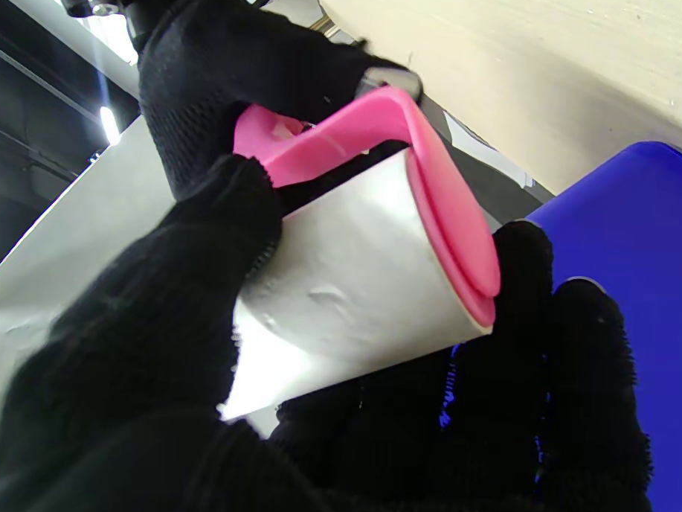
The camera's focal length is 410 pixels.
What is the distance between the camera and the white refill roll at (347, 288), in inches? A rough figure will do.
4 in
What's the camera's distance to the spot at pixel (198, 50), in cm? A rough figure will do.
13 cm
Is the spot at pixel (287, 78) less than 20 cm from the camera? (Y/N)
Y
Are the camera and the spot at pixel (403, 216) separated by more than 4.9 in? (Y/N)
N
